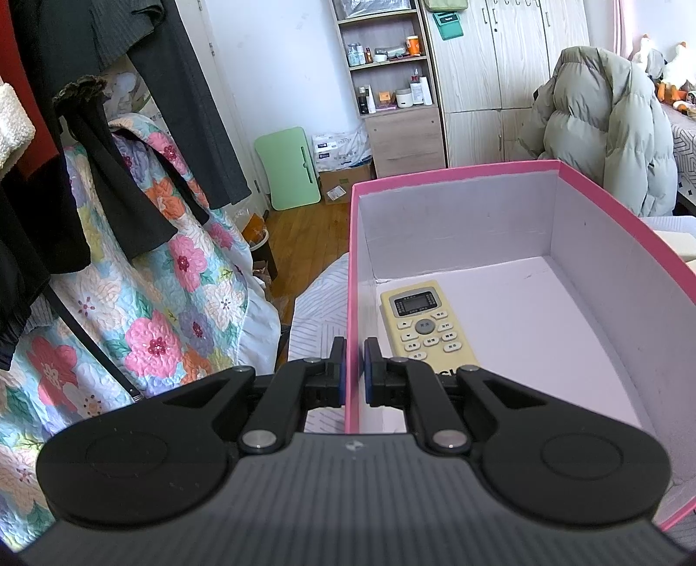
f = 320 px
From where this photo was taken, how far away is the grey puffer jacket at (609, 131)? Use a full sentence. From where the picture was taken, the grey puffer jacket at (609, 131) is about 64.3 centimeters away.
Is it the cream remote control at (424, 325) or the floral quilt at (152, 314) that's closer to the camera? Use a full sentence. Between the cream remote control at (424, 325) and the floral quilt at (152, 314), the lens is nearest to the cream remote control.
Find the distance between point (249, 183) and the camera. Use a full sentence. Point (249, 183) appears at a camera distance of 217.2 centimeters.
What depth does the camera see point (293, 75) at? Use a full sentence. Point (293, 75) sits 187.3 centimeters from the camera.
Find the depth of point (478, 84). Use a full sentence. In this image, the depth of point (478, 84) is roughly 156.8 centimeters.
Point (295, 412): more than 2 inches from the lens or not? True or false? true
